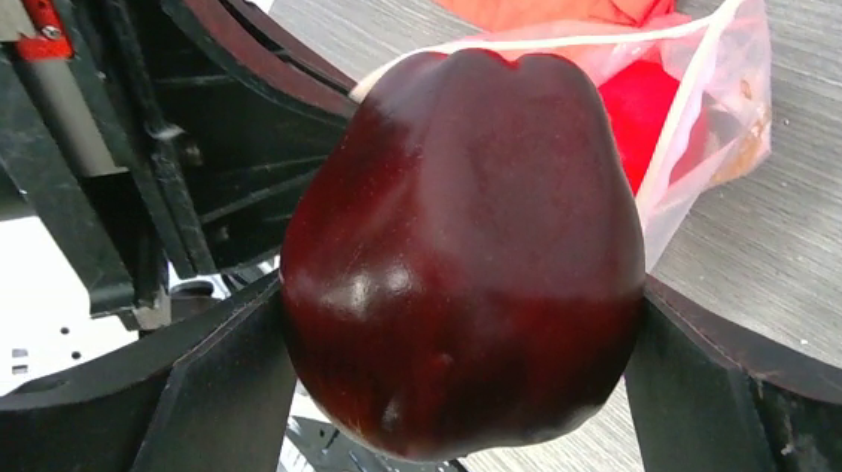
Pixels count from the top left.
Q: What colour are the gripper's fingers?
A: The gripper's fingers are black.
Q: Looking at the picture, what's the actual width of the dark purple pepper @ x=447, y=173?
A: 6.9 cm.
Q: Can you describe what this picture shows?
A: A shiny, dark reddish-purple pepper is held between two black gripper fingers above a grey streaked surface, with a translucent mesh-like bag and something red behind it.
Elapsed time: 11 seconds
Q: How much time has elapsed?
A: 11 seconds have elapsed.
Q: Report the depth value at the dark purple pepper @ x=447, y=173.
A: 10.1 cm.
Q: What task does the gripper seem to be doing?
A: Holding a piece of produce
